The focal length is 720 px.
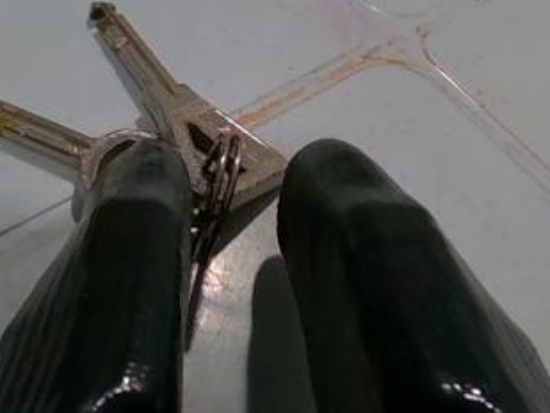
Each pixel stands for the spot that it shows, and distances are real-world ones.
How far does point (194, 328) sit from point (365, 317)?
0.040 meters

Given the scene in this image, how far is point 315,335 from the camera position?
3.57 inches

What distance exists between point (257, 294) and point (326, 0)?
0.077 metres

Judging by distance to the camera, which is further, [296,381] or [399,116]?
[399,116]

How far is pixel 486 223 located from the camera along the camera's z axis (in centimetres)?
13.1

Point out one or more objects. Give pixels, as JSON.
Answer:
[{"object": "small ring", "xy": [216, 177]}]

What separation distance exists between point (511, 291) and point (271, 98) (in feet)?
0.171

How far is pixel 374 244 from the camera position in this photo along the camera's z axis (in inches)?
3.00

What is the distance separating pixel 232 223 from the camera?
0.393 feet

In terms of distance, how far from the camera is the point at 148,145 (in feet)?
0.355

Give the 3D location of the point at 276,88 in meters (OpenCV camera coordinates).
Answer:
(0.000, -0.023, 0.139)

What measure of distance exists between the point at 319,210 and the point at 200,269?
2.9 centimetres

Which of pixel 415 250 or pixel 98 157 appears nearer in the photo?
pixel 415 250

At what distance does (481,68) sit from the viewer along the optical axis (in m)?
0.156

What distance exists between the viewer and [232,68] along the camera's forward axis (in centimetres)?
13.9

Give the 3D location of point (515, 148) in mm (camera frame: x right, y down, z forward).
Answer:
(45, -11, 144)

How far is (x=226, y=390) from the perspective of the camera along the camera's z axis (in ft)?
0.328

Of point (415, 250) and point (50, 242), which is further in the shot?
point (50, 242)
